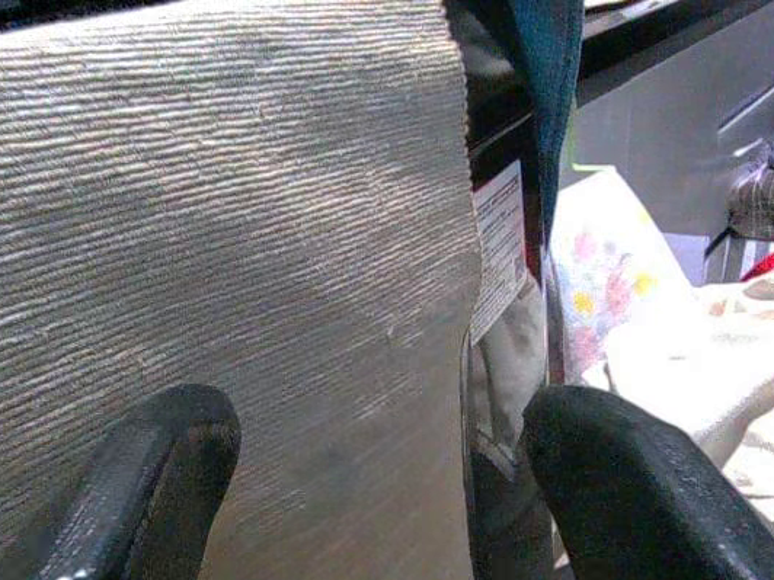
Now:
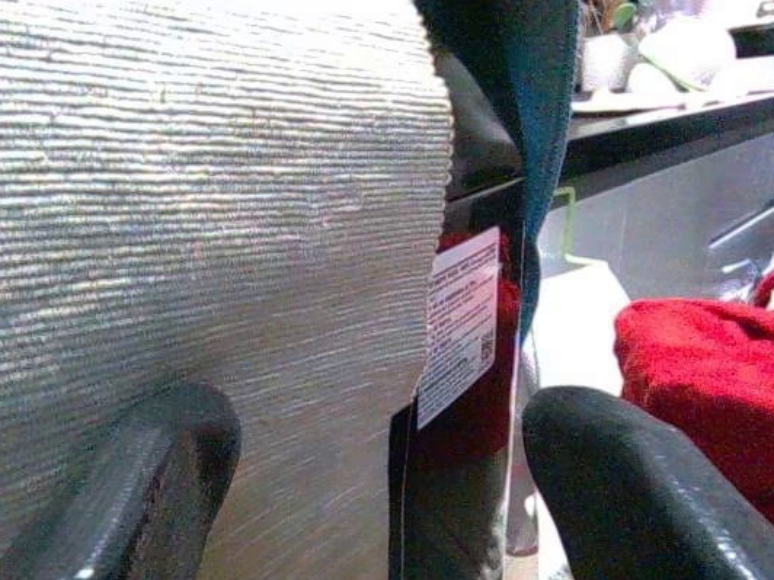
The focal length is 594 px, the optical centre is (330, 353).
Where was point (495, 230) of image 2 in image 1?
[517, 163]
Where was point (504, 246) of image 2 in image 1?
[525, 176]
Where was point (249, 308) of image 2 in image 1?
[345, 267]
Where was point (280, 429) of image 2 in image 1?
[374, 358]
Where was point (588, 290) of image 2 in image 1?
[600, 195]
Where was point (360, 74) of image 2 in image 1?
[402, 60]
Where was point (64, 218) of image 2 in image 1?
[221, 221]
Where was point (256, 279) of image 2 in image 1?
[347, 243]
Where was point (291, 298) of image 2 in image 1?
[373, 253]
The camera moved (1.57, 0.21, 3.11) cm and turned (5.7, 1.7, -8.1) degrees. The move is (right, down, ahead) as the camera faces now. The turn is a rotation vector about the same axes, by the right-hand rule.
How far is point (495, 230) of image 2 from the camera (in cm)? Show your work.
In image 1: (517, 163)
Lens distortion: small
Corrected for the turn = (517, 163) rotated by (-5.7, -1.7, 8.1) degrees = (514, 253)
Shift in y = 253 - 230 = 23 px
Pixels from centre = 253 - 353 = -100 px
Depth = (focal length × move down - pixels from centre × move ahead) / shift = (594 × 0.21 - (-100) × 3.11) / 23 = (124.74 - (-311)) / 23 = 435.74 / 23 = 18.9 cm
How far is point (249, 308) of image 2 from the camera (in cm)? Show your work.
In image 1: (345, 267)
Lens distortion: small
Corrected for the turn = (345, 267) rotated by (-5.7, -1.7, 8.1) degrees = (335, 328)
Shift in x = 335 - 249 = 86 px
Pixels from centre = 335 - 330 = 5 px
Depth = (focal length × move right - pixels from centre × move ahead) / shift = (594 × 1.57 - 5 × 3.11) / 86 = (932.58 - 15.55) / 86 = 917.03 / 86 = 10.7 cm
